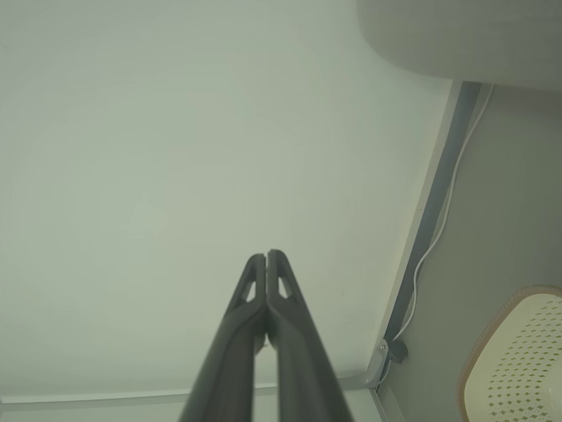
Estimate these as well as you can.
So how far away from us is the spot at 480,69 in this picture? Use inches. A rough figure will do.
Somewhere near 10 in.
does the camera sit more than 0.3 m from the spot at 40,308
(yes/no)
Yes.
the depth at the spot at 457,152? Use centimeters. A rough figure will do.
That's 71 cm.
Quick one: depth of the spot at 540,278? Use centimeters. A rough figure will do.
It's about 51 cm away.
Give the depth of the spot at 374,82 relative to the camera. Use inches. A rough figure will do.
25 in.
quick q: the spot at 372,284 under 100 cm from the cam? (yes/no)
Yes.
